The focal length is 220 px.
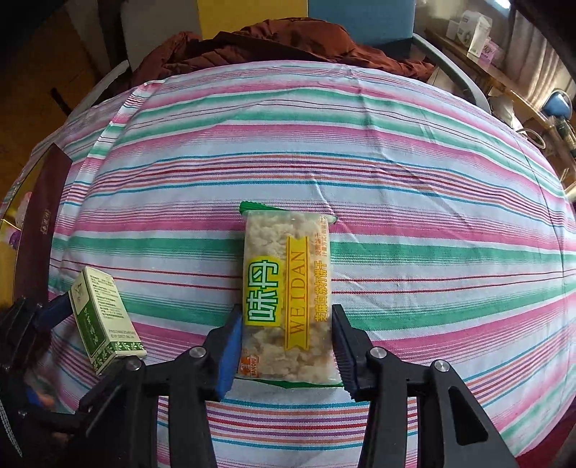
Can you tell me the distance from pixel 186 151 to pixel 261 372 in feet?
0.610

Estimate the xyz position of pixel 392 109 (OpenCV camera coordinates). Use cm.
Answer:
(11.7, -15.9, 18.9)

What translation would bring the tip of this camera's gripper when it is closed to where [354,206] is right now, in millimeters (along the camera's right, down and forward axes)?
(47, -70, 21)

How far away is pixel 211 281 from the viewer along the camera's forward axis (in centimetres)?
13.4

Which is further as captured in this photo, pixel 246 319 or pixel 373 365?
pixel 246 319

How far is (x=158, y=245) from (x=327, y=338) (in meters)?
0.131

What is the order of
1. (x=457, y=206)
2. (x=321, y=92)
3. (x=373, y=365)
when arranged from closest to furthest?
(x=373, y=365), (x=457, y=206), (x=321, y=92)

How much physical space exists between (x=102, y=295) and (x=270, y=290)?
0.379ft

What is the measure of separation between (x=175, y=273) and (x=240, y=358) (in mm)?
75

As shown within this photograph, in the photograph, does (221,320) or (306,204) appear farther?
(306,204)

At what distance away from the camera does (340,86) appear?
7.97 inches

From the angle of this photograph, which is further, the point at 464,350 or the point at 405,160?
the point at 405,160

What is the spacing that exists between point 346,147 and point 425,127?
0.116 metres

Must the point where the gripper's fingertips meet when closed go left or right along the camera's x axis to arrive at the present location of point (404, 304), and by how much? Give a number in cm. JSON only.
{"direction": "right", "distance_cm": 7.5}

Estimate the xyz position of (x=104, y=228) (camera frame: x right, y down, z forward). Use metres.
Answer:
(-0.166, -0.022, 0.150)

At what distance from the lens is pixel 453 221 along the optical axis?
0.472 ft

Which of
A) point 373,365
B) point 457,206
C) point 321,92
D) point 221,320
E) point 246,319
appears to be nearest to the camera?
point 373,365

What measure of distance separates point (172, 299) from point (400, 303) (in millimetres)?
149

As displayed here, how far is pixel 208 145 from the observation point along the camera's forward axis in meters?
0.174

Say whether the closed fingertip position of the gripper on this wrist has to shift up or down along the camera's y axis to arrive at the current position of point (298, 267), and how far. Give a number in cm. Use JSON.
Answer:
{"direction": "up", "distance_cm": 2.9}

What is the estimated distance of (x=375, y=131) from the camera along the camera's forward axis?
6.94 inches

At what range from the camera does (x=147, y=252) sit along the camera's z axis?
0.465 ft

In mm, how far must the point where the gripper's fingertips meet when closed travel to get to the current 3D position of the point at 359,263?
55

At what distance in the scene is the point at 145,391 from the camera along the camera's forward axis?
0.057 metres

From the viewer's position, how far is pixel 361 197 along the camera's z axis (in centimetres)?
15.3

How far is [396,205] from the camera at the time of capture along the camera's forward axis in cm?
15.0

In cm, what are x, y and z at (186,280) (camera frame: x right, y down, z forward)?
(-6.6, 1.9, 13.5)
